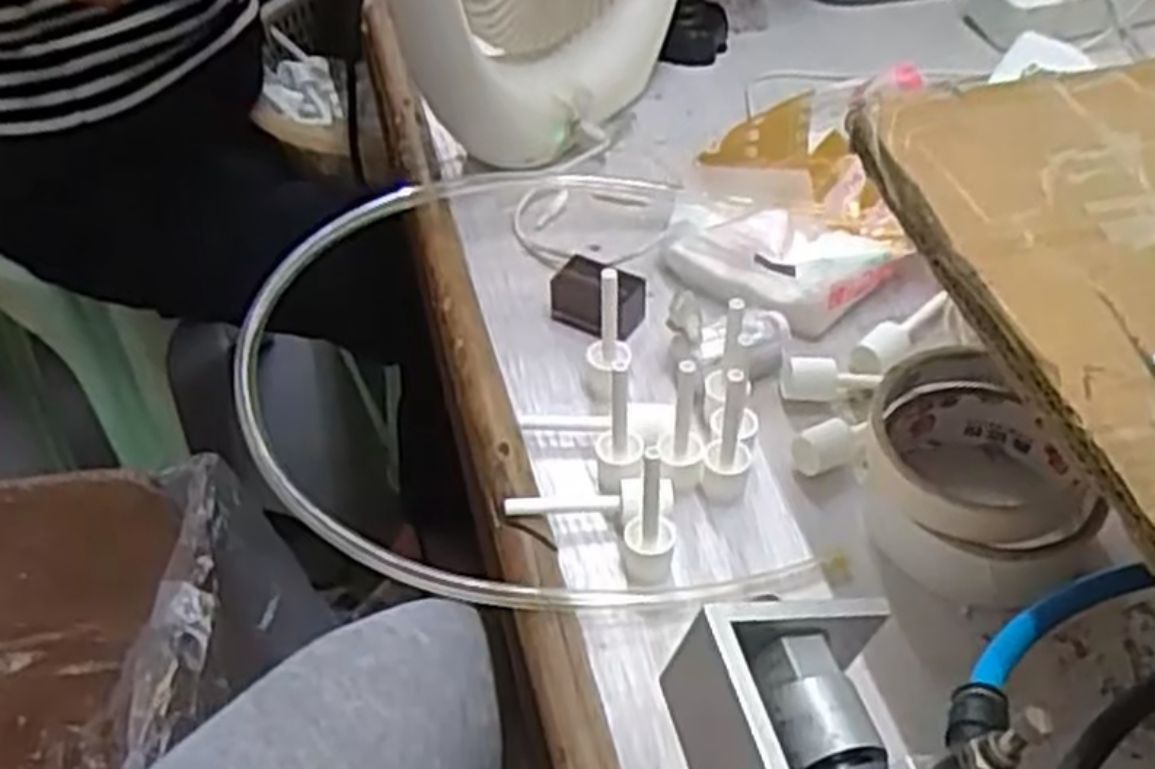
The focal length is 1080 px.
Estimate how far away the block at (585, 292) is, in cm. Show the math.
Edges: (549, 296), (646, 296)
Real size ≈ 4.5 cm
Apparent size = 646 - 549 = 97 px
Depth = focal length · real size / apparent size = 1080 · 4.5 / 97 = 50.1 cm
